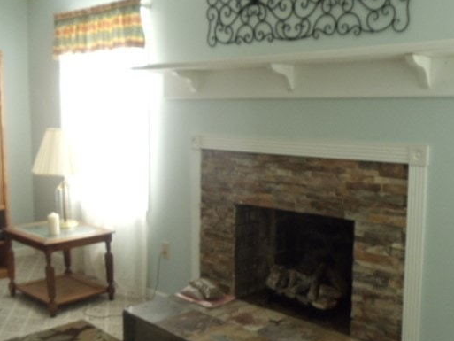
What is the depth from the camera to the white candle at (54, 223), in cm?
352.7
